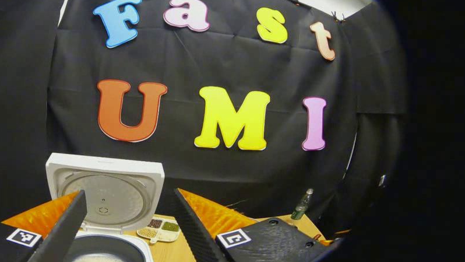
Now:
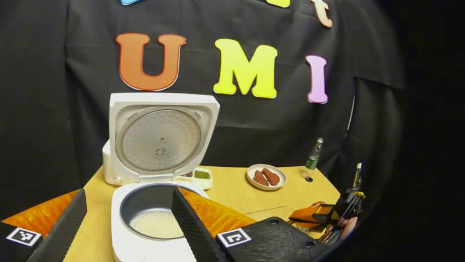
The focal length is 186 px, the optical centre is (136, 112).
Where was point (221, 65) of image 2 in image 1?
[205, 116]
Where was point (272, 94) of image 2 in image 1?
[261, 145]
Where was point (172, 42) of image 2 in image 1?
[153, 91]
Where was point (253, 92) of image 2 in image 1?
[239, 145]
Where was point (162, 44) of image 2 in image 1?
[142, 92]
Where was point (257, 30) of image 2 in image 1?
[248, 74]
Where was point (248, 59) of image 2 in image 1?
[236, 108]
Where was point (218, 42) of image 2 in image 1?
[202, 91]
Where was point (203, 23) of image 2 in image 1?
[188, 68]
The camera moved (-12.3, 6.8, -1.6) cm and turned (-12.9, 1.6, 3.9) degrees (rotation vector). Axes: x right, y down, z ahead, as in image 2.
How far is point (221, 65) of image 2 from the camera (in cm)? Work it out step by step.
In image 1: (205, 116)
Lens distortion: too large to triangulate
Estimated depth ≈ 74.8 cm
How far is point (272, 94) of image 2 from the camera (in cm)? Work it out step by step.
In image 1: (261, 145)
Lens distortion: too large to triangulate
Estimated depth ≈ 71.5 cm
